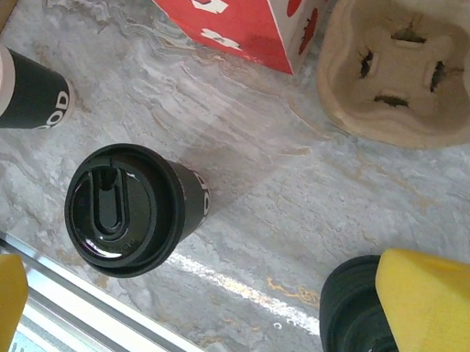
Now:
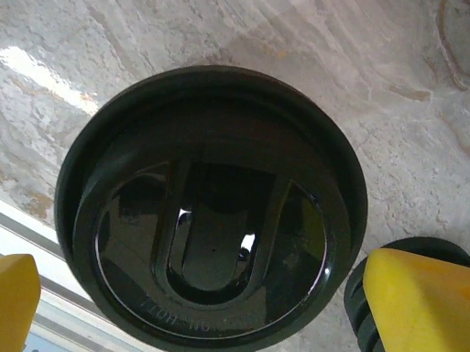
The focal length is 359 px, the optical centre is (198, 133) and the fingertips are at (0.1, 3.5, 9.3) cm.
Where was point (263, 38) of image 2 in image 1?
[199, 146]
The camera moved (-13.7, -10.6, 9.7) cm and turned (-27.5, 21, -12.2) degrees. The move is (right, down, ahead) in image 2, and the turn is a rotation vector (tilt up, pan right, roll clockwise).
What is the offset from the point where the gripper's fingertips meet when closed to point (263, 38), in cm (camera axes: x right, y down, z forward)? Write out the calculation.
Match in image 1: (199, 146)
Lens distortion: small
Without the rotation = (199, 146) rotated by (27.5, -21, 12.2) degrees = (70, -61)
Disparity in x = 70 - 263 = -193 px
Pixels from centre = 70 - 198 = -128 px
Depth = (focal length · move right - pixels from centre · move ahead) / disparity = (359 · (-13.7) - (-128) · 9.7) / (-193) = (-4918.3 - (-1241.6)) / (-193) = -3676.7 / (-193) = 19.1 cm
Right of the camera = (x - centre x) · depth / focal length = (263 - 198) · 19.1 / 359 = 3.5 cm
Down from the camera = (y - centre y) · depth / focal length = (38 - 133) · 19.1 / 359 = -5.1 cm
Offset = (right, down, depth) - fingertips = (3.5, -5.1, 19.1) - (0.1, 3.5, 9.3) = (3.4, -8.6, 9.8) cm
Between the fingers? no
